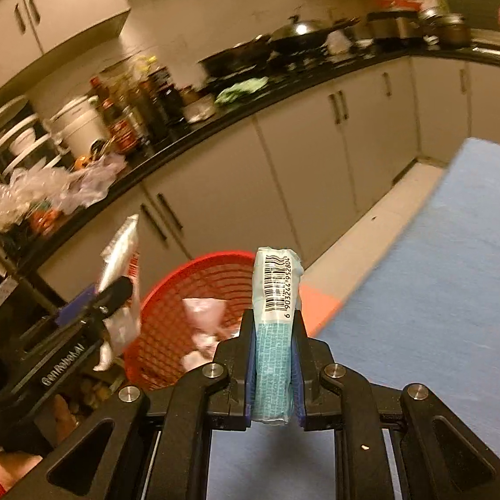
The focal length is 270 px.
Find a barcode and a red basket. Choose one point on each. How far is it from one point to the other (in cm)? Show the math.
Barcode: at (276, 268), depth ≈ 10.8 cm
Red basket: at (220, 276), depth ≈ 34.5 cm
Offset in the image plane ≈ 7.1 cm
Depth offset = 34.5 - 10.8 = 23.7 cm
Straight-line distance = √(offset in the image plane² + depth offset²) = √(7.1² + 23.7²) = 24.7 cm
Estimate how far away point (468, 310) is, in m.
0.181
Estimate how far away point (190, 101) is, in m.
0.802
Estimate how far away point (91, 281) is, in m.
0.625
